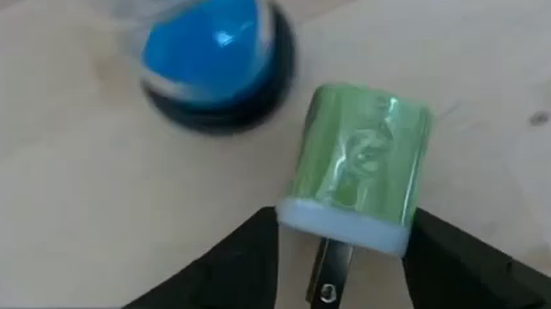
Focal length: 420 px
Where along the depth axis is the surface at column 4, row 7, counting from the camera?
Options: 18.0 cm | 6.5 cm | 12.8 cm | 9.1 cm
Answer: 12.8 cm
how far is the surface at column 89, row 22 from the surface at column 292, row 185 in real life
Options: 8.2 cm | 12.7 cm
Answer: 8.2 cm
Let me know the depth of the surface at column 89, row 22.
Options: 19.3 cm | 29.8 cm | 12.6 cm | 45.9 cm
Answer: 12.6 cm
